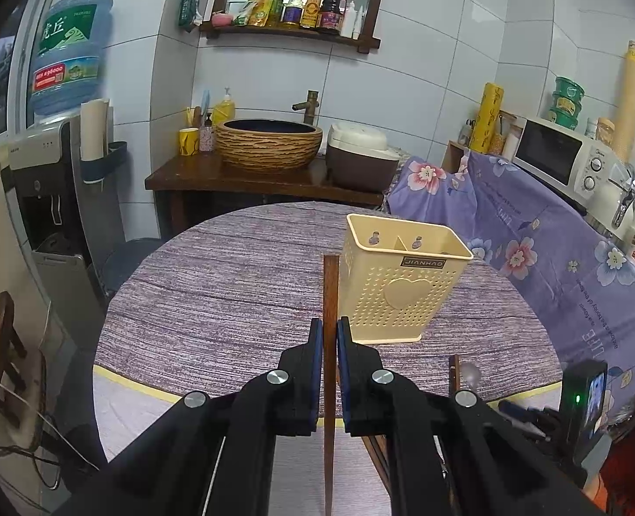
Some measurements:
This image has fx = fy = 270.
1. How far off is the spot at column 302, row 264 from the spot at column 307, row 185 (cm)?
About 39.6 cm apart.
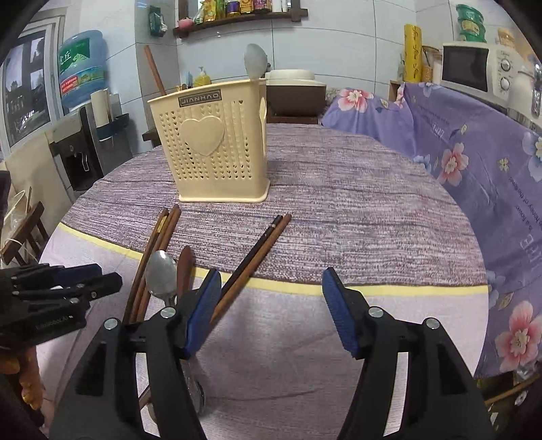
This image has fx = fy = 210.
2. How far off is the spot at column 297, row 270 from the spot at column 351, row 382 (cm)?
About 11.0 cm apart.
